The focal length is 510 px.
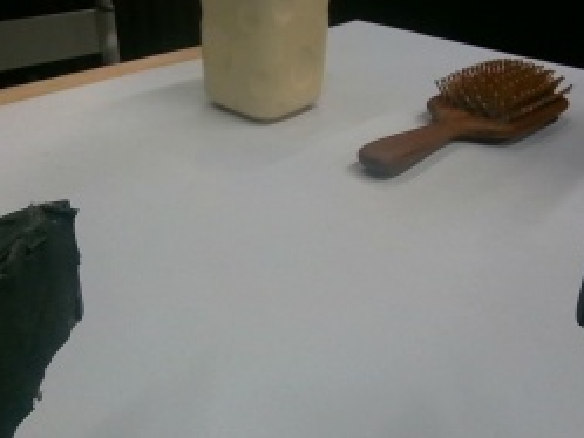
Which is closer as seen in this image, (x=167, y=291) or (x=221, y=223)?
(x=167, y=291)

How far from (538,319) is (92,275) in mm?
211

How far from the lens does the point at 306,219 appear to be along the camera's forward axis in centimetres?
29.6

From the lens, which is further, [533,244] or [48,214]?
[533,244]

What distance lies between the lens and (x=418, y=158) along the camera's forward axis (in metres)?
0.36

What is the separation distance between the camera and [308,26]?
38.7 centimetres

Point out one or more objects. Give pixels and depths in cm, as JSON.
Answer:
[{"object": "cup", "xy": [263, 33], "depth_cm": 36.4}]

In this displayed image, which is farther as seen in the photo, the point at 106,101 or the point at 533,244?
the point at 106,101

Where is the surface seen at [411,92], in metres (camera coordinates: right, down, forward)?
(0.115, -0.122, 0.489)

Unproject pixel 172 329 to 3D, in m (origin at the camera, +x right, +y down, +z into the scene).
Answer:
(-0.052, 0.047, 0.220)

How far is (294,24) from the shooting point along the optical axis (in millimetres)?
373

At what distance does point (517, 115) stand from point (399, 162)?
132 millimetres

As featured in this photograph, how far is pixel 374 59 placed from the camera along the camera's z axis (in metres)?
0.58

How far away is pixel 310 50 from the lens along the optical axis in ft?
1.31

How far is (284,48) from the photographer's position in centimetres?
37.6

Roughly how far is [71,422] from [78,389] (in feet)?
0.05

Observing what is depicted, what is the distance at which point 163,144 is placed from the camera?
36.9 cm

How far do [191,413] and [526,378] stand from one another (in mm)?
133
